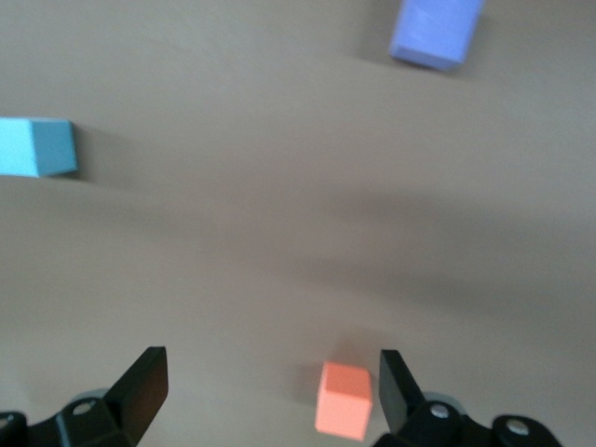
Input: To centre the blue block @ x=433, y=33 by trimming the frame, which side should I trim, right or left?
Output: left
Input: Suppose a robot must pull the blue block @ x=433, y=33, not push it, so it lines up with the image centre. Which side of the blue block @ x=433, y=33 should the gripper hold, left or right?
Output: left
